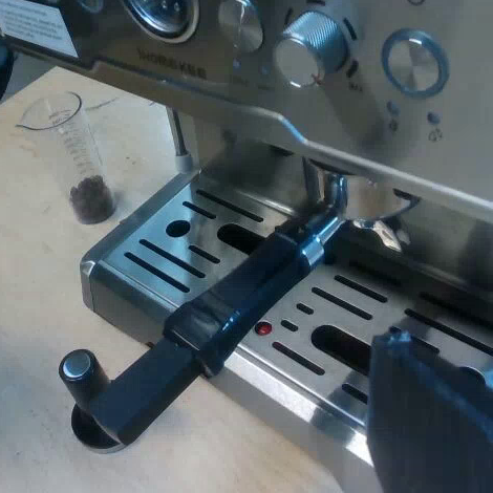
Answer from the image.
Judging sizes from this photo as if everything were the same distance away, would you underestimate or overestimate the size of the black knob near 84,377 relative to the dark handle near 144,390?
Underestimate.

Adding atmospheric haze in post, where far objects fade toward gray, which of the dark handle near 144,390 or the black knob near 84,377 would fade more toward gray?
The black knob.

